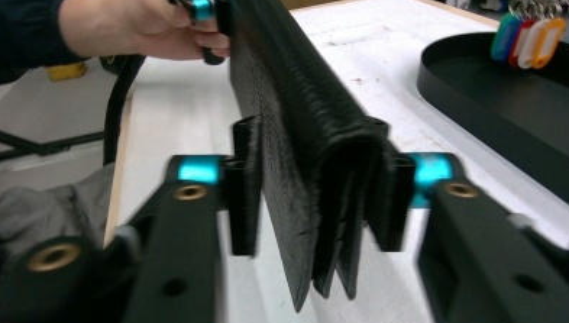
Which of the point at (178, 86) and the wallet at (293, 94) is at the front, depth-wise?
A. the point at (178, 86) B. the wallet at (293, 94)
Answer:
B
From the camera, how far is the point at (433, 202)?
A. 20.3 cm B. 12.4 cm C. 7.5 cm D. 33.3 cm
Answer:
C
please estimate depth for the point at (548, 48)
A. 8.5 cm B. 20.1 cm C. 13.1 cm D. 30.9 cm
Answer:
D
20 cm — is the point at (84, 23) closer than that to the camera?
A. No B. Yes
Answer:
A
